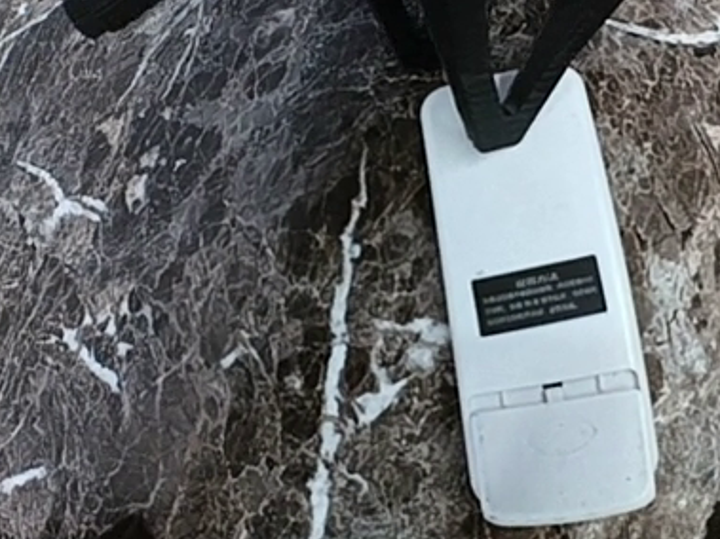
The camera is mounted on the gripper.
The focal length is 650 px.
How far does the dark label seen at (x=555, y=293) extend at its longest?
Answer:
1.4 in
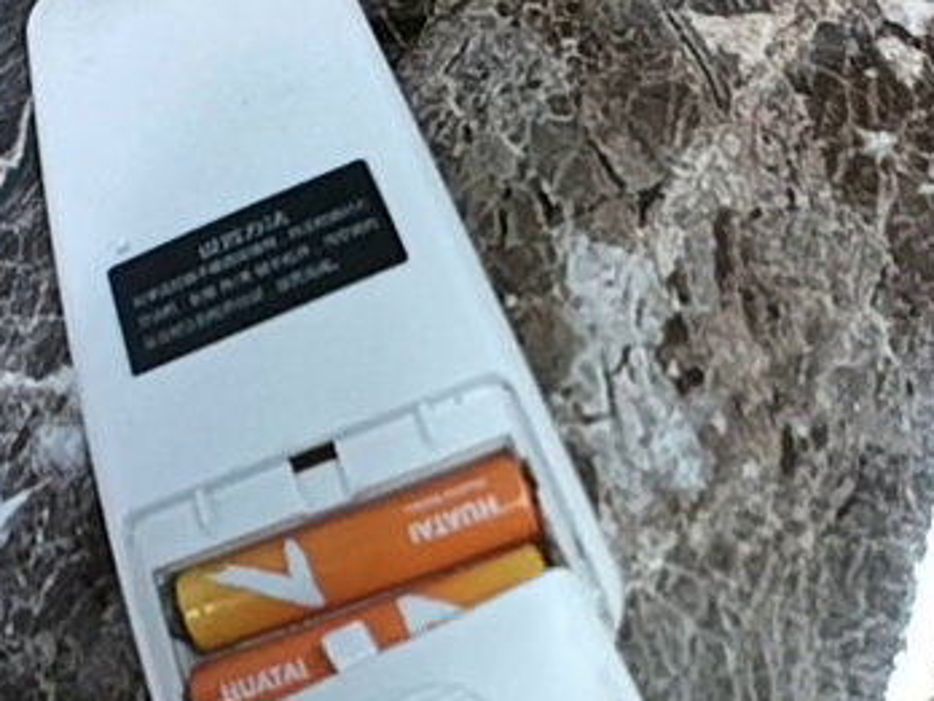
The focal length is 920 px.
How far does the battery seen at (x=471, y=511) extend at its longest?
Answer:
1.7 in
